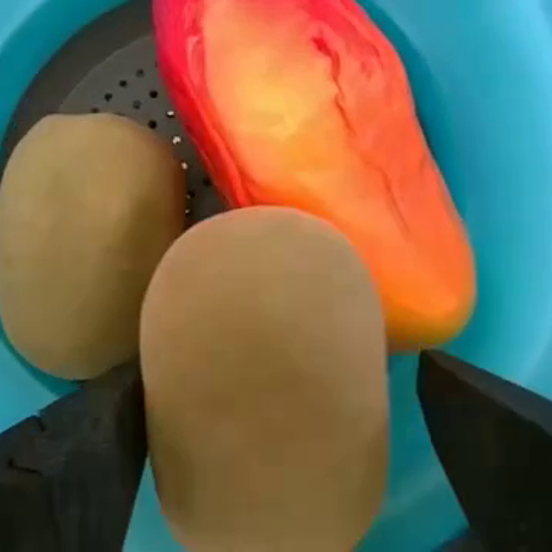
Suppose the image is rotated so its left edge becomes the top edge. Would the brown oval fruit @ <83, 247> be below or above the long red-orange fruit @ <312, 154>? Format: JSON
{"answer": "above"}
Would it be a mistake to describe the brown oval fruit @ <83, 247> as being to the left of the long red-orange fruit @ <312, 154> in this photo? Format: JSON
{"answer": "no"}
